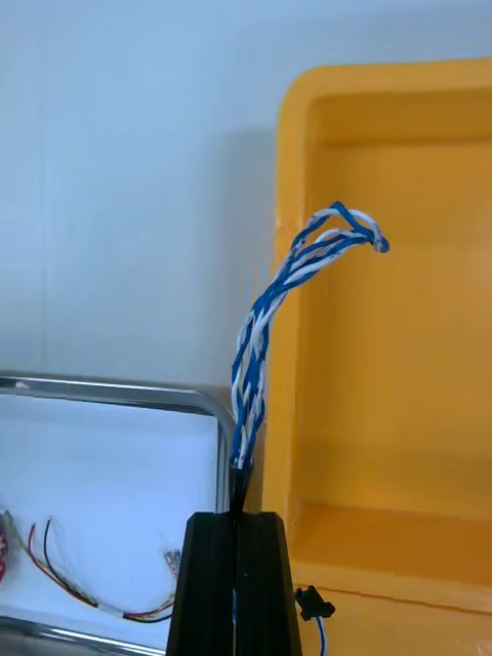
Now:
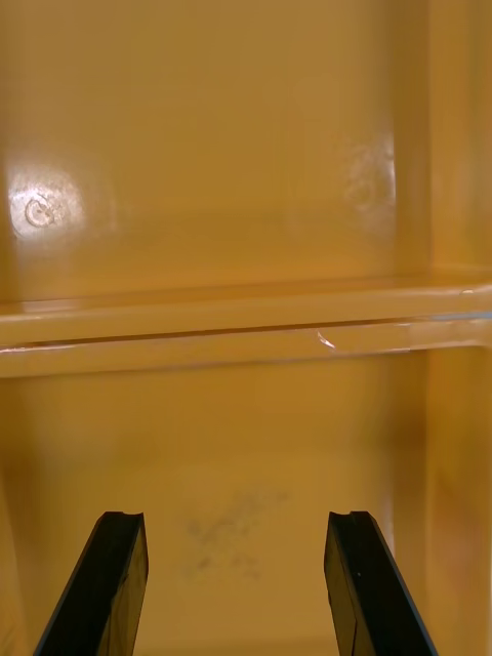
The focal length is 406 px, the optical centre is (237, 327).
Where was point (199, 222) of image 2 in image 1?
out of view
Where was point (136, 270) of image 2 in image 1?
[442, 498]
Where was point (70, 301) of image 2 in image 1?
[386, 523]
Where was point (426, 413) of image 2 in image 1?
out of view
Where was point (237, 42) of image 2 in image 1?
out of view
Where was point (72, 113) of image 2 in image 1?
[408, 361]
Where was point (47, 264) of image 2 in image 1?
[361, 480]
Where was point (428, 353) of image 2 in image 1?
out of view
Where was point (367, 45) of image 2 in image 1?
out of view
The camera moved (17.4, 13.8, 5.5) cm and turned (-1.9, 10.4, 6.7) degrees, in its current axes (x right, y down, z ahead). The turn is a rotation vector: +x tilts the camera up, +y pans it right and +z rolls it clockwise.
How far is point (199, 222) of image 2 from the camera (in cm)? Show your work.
Match in image 1: out of view, so can't triangulate
Estimated depth ≈ 26.2 cm
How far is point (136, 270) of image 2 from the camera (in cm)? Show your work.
Match in image 1: (442, 498)
Lens distortion: small
Without the rotation = (442, 498) rotated by (1.9, -10.4, -6.7) degrees = (370, 452)
Parallax in x = 370 - 136 = 234 px
Pixels from centre = 370 - 237 = 133 px
Depth = (focal length * move right - pixels from centre * move ahead) / parallax = (406 * 17.4 - 133 * 5.5) / 234 = (7064.4 - 731.5) / 234 = 6332.9 / 234 = 27.1 cm
